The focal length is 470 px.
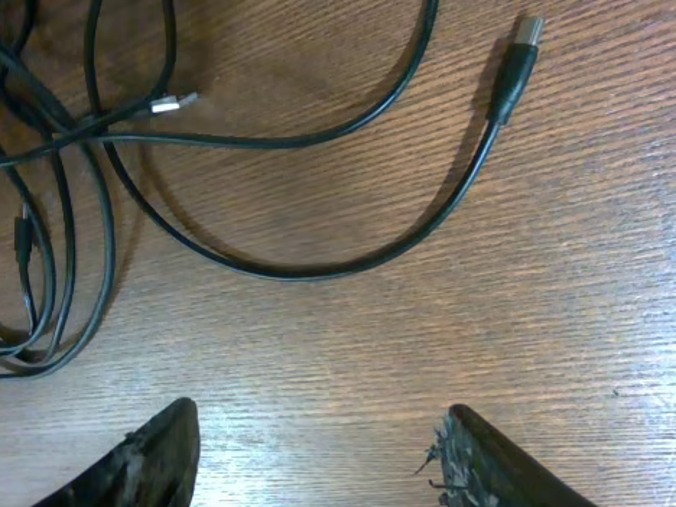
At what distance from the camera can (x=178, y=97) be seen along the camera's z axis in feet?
0.558

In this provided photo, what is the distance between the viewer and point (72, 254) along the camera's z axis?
0.686 feet

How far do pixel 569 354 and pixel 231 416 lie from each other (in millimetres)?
136

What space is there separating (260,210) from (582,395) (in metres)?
0.127

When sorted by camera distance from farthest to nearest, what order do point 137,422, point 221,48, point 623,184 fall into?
1. point 137,422
2. point 221,48
3. point 623,184

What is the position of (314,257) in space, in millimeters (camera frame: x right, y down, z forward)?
(-9, 2, 173)

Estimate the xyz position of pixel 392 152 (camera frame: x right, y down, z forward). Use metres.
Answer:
(0.018, -0.033, 0.156)

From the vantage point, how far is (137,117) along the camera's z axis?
185 mm

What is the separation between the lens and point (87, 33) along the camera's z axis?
0.586 feet

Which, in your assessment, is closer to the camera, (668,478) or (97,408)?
(668,478)

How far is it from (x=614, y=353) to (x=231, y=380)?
143mm

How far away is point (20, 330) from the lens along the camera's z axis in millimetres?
236

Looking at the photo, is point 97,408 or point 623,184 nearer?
point 623,184

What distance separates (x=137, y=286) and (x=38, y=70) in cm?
10.3

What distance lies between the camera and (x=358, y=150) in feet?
0.522

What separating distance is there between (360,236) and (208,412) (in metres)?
0.109

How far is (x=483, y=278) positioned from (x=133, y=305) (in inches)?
5.89

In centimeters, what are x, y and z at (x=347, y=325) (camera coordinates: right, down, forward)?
(0.3, 2.7, 17.5)

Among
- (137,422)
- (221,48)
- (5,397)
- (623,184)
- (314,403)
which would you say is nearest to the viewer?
(623,184)

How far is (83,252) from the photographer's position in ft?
0.689

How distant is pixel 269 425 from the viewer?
19.7cm

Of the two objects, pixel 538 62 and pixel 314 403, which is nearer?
pixel 538 62

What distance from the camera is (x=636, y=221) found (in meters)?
0.137
